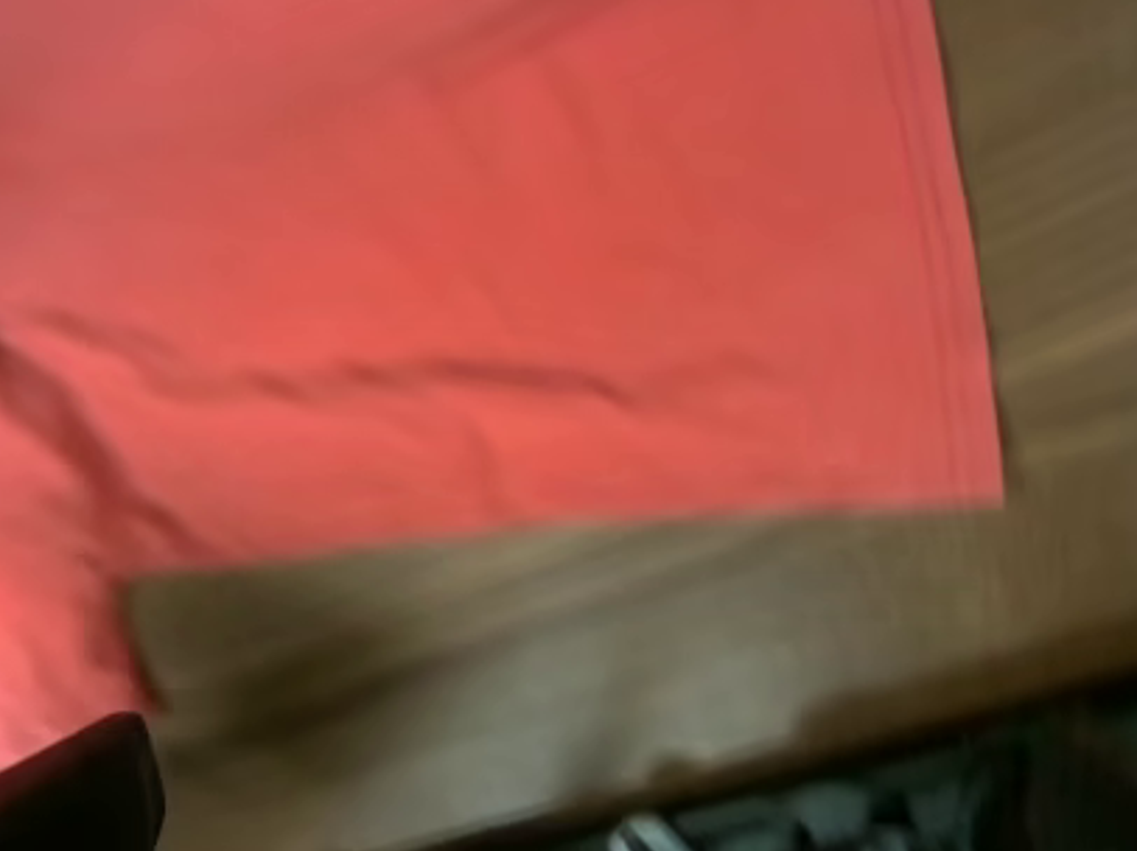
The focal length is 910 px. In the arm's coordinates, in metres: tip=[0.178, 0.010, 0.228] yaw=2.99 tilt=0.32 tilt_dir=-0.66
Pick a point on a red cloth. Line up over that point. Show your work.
Red cloth: at (289, 244)
Going straight down, the gripper lands at: (811, 350)
Gap right in the image ≈ -0.212 m
Gap up in the image ≈ 0.032 m
Image right, in the arm's axes = (cos(yaw), sin(yaw)) = (cos(2.99), sin(2.99)) = (-0.989, 0.151)
Image up, in the arm's axes = (-sin(yaw), cos(yaw)) = (-0.151, -0.989)
Move = gap right * image right + gap up * image up = -0.212 * (-0.989, 0.151) + 0.032 * (-0.151, -0.989) = (0.205, -0.064) m
Goal = tip + move = (0.178, 0.010) + (0.205, -0.064) = (0.383, -0.054) m
Distance to move = sqrt(0.205^2 + (-0.064)^2) = 0.215 m
Already lined up (within 0.02 m)? 0.215 >= 0.02, so no
